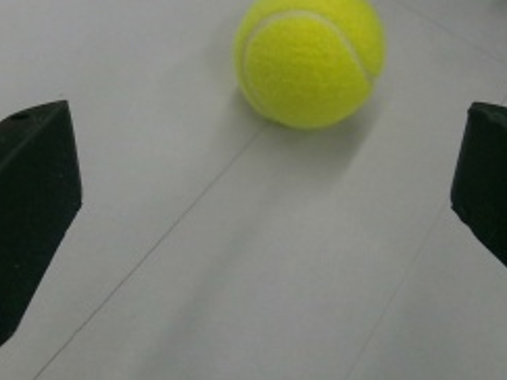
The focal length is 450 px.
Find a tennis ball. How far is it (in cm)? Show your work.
Position in the image: (309, 36)
Edge pixels: (234, 53), (384, 53)
Span in the image = 384 − 234 = 150 px
Real span ≈ 6.4 cm
Depth = focal length × real span / span in the image = 450 × 6.4 / 150 = 19.2 cm
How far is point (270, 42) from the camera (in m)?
0.183
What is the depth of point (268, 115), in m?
0.209
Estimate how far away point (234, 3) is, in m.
0.266
